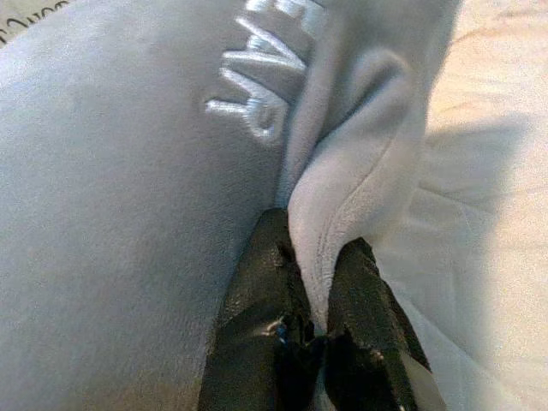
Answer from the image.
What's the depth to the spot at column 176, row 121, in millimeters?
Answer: roughly 91 mm
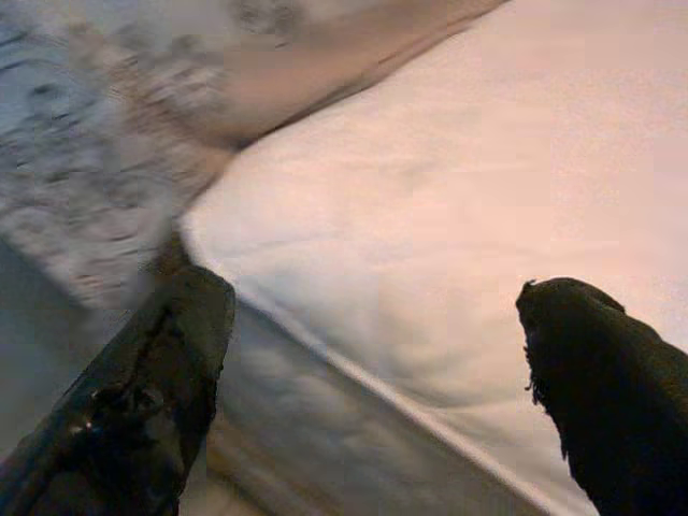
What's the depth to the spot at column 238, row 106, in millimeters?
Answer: roughly 397 mm
